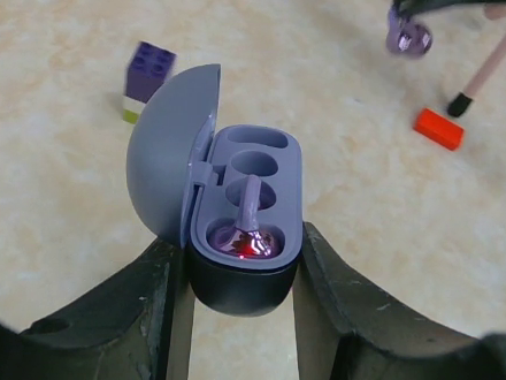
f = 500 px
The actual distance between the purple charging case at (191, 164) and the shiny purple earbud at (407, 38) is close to sixteen centimetres.
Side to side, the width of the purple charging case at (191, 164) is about six centimetres.
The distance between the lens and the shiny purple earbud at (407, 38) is twenty-three centimetres.
